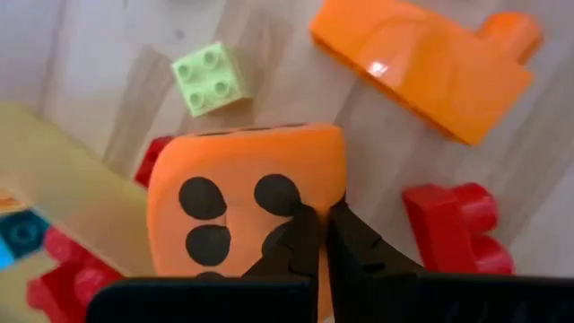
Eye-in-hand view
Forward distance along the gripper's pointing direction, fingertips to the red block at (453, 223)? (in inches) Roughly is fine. 1
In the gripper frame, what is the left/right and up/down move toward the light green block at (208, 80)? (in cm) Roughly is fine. left 5; up 4
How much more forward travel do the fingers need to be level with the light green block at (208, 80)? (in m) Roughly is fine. 0.06
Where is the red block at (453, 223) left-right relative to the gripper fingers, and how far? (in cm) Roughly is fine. right 7
